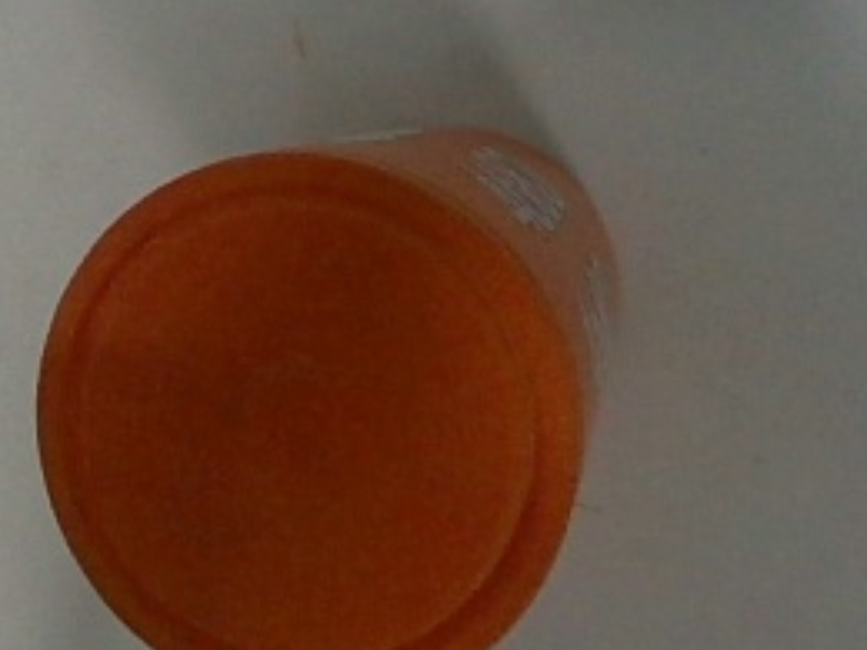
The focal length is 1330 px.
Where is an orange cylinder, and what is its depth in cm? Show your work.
Position in the image: (325, 361)
Endpoints: (41, 418), (588, 418)
Span in the image = 588 - 41 = 547 px
Actual span ≈ 4.5 cm
Depth = focal length · actual span / span in the image = 1330 · 4.5 / 547 = 10.9 cm
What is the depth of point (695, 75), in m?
0.172
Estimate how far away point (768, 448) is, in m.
0.171
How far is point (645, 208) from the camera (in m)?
0.174
